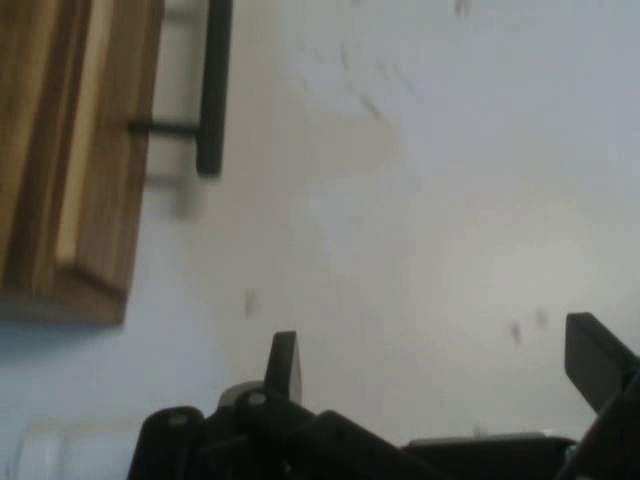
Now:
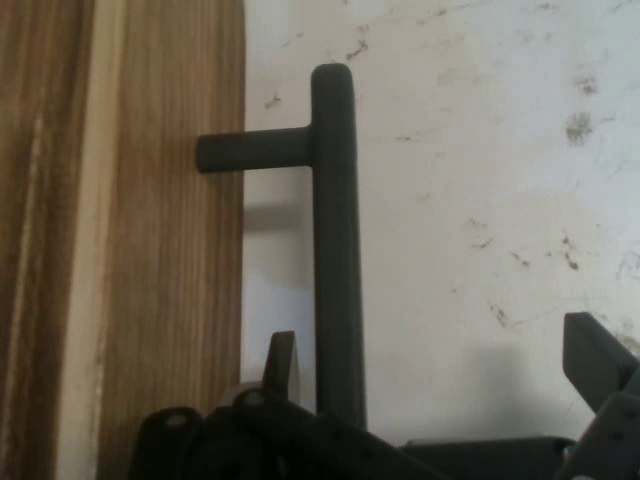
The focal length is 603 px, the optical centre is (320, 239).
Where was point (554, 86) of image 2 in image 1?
out of view
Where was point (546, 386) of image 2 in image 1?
[327, 121]
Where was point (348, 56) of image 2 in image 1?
out of view
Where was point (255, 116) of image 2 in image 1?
out of view
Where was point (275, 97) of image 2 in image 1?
out of view
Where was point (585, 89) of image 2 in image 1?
out of view
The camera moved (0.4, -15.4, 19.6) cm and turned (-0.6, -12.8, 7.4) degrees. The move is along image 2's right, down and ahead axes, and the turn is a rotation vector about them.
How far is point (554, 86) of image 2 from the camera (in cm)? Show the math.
In image 1: out of view, so can't triangulate
Depth by eye ≈ 26.3 cm
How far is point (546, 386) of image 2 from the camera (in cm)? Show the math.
In image 1: (327, 121)
Lens distortion: small
With the camera's turn undone = (327, 121) rotated by (0.6, 12.8, -7.4) degrees = (448, 103)
Parallax in y = 103 - 386 = -283 px
Pixels from centre = 103 - 239 = -136 px
Depth = (focal length × move down - pixels from centre × move ahead) / parallax = (603 × (-15.4) - (-136) × 19.6) / (-283) = (-9286.2 - (-2665.6)) / (-283) = -6620.6 / (-283) = 23.4 cm
